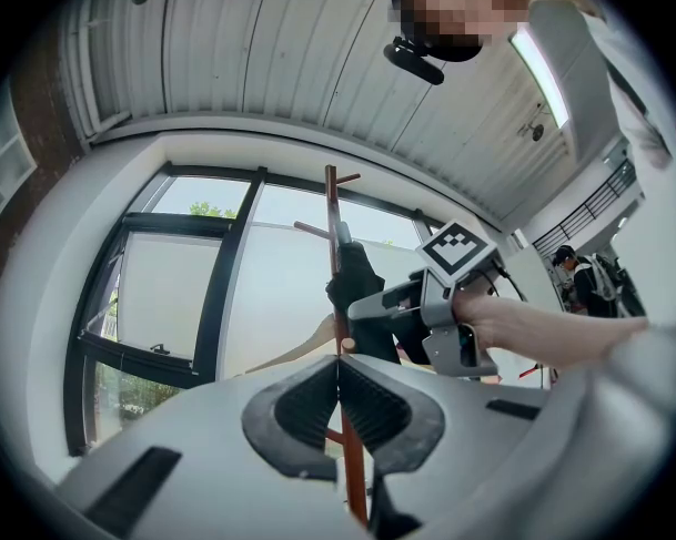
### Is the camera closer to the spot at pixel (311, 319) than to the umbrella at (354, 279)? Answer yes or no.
No.

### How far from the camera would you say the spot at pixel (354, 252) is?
About 28.9 cm.

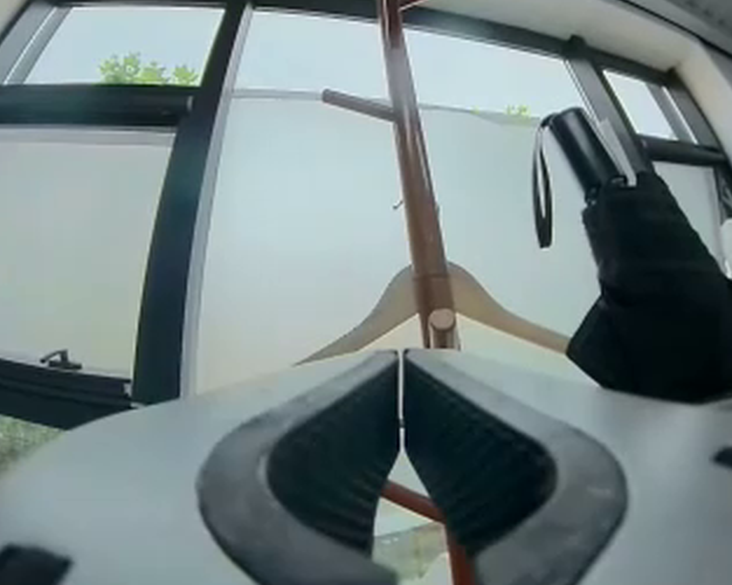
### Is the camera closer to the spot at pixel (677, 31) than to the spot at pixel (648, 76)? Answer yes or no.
Yes.

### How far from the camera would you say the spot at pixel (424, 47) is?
About 123.4 cm.

